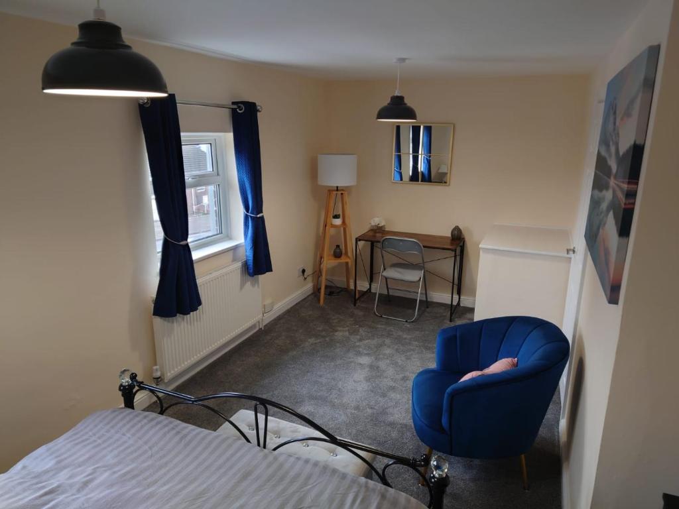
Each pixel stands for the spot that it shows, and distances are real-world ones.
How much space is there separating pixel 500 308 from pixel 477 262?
3.09ft

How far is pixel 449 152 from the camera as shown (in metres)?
4.68

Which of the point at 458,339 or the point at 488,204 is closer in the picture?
the point at 458,339

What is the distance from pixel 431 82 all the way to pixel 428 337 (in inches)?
95.7

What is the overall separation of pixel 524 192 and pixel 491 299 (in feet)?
3.91

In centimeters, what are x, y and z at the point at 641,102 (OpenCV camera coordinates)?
(92, -47, 145)

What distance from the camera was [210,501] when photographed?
1.58 m

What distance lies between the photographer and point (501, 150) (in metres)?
4.49

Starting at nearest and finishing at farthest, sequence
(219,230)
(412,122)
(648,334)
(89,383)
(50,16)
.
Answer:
(648,334), (50,16), (89,383), (219,230), (412,122)

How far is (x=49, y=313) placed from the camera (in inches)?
97.8

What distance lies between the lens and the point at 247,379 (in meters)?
3.50

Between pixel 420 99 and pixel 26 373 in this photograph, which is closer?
pixel 26 373

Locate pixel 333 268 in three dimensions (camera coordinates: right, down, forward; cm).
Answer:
(-7, 17, 550)

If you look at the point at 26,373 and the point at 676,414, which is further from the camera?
the point at 26,373

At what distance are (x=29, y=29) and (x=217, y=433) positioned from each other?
2.06m

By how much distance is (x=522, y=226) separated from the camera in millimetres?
4523

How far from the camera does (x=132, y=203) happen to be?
2.90m

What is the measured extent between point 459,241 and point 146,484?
3674 mm

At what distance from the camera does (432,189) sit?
15.9 feet

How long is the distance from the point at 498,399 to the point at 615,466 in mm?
650

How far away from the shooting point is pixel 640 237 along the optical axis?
1400 mm

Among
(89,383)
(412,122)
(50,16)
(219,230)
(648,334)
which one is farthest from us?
(412,122)

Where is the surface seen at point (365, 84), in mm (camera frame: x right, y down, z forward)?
(262, -1745, 4867)
